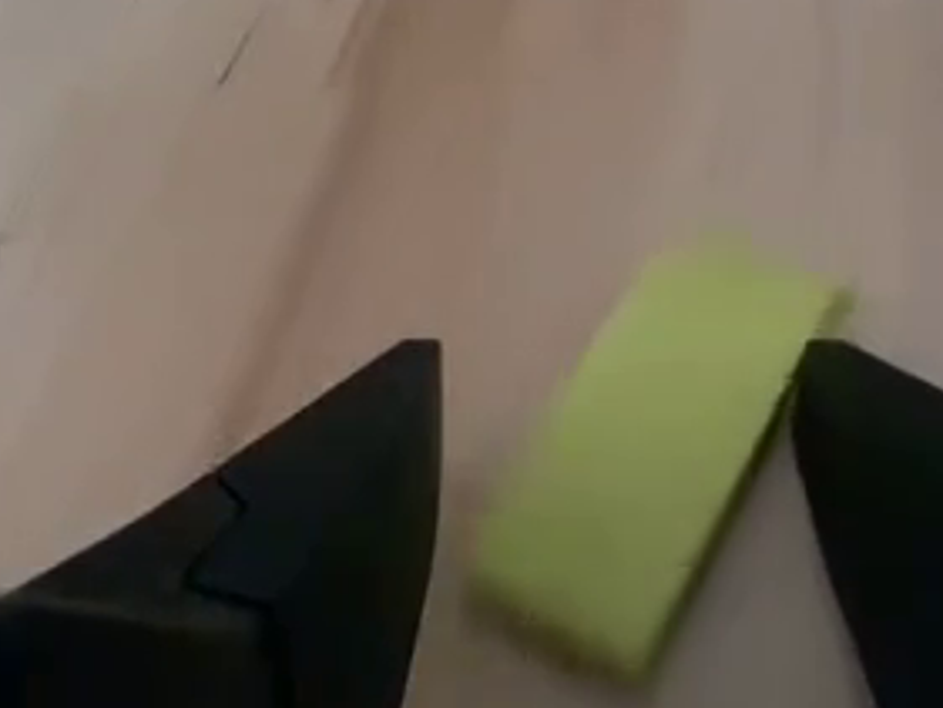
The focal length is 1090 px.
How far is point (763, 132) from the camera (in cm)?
13.2
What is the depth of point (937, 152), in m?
0.127
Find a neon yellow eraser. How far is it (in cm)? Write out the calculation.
Pixel: (656, 454)
Endpoints: (539, 642), (751, 249)
Apparent size = √((751 − 539)² + (642 − 249)²) = 447 px
Physical size ≈ 4.7 cm
Distance = focal length × physical size ÷ apparent size = 1090 × 4.7 ÷ 447 = 11.5 cm
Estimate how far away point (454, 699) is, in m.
0.095
